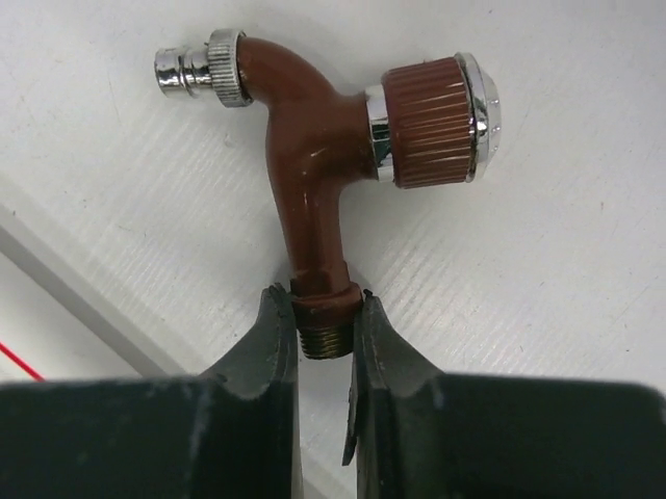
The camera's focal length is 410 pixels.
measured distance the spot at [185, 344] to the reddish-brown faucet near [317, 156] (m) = 0.088
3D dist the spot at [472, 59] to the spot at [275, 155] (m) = 0.063
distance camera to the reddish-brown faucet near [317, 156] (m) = 0.117
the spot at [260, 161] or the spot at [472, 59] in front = spot at [472, 59]
